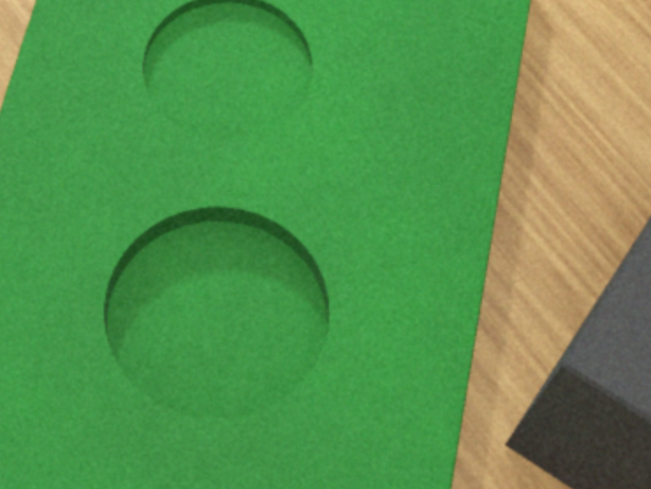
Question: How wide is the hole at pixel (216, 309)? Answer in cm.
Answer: 5

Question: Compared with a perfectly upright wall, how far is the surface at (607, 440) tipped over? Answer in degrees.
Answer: 0

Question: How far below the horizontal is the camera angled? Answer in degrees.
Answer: 67

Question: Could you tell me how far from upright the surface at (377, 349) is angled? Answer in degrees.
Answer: 90

